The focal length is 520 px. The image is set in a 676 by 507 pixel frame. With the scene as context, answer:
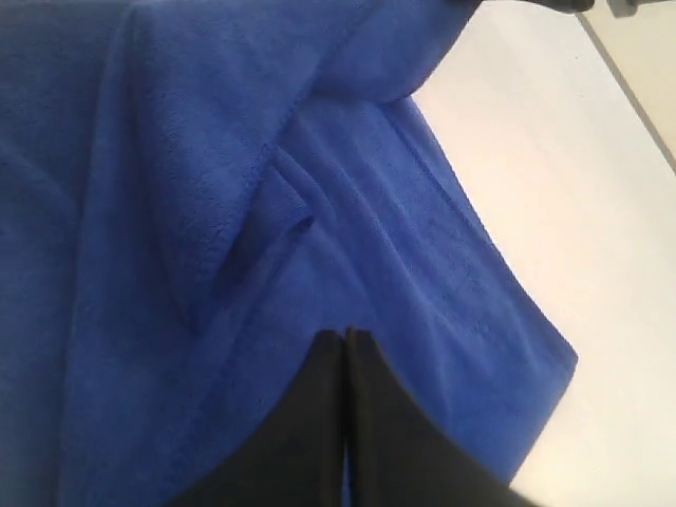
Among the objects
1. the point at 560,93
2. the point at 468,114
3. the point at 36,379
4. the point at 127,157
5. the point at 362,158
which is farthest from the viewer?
the point at 560,93

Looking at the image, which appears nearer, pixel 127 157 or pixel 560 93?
pixel 127 157

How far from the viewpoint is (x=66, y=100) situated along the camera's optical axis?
205 mm

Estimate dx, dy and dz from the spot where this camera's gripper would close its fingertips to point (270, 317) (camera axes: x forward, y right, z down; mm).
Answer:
(96, -29, 4)

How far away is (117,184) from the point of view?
20.3 centimetres

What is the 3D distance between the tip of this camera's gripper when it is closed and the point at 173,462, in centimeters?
8.9

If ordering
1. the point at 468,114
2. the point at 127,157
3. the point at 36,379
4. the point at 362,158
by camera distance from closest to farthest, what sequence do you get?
the point at 36,379
the point at 127,157
the point at 362,158
the point at 468,114

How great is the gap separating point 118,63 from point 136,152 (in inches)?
1.66

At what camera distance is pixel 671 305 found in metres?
0.437

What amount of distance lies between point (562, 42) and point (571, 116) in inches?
4.44

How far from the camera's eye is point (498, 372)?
0.285 metres

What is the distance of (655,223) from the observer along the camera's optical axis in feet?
1.607

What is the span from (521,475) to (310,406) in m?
0.237

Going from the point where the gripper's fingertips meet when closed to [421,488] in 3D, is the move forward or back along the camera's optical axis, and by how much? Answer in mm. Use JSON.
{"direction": "back", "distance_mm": 58}

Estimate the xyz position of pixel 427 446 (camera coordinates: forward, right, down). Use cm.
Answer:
(7.3, 1.3, 3.0)

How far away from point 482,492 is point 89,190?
0.180 m

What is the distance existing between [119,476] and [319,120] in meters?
0.189

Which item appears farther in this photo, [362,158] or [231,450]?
[362,158]

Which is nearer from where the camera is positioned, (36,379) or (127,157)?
(36,379)

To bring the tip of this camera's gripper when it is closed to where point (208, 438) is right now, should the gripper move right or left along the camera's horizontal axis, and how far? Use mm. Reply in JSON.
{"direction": "left", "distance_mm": 46}

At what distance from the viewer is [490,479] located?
6.5 centimetres

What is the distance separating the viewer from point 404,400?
0.281 feet

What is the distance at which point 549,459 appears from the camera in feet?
0.952

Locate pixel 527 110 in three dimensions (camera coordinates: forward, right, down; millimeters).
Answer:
(448, 164, -102)

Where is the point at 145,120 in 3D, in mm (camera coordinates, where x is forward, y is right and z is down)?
(214, -78, -45)

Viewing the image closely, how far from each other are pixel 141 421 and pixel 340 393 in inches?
4.39

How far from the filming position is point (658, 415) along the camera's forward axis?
36.1 centimetres
